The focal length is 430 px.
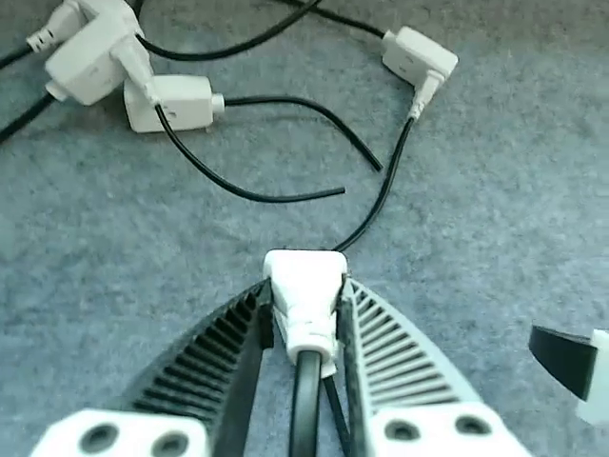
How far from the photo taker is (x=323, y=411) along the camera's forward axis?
22.4 cm

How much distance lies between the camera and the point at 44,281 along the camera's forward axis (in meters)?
0.219

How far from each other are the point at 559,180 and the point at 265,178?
0.729 feet

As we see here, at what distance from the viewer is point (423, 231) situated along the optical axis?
0.918 ft

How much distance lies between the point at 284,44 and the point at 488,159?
173 mm

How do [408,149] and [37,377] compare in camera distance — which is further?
[408,149]

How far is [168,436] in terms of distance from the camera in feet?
0.235

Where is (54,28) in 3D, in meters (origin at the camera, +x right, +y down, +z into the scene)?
(-0.153, -0.123, 0.263)

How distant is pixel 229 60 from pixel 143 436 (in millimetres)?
280

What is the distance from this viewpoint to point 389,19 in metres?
0.357

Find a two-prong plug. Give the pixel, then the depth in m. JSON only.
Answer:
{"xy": [303, 319], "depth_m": 0.114}

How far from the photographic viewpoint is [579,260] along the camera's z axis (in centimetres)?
29.9

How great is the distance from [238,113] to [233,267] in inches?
4.22

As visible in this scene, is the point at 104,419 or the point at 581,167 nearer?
the point at 104,419

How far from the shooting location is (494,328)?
0.866 feet

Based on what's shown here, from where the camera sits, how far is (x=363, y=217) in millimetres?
274

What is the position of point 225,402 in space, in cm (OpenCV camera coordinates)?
(-1.5, 3.4, 8.4)

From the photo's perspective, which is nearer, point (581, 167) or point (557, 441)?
point (557, 441)
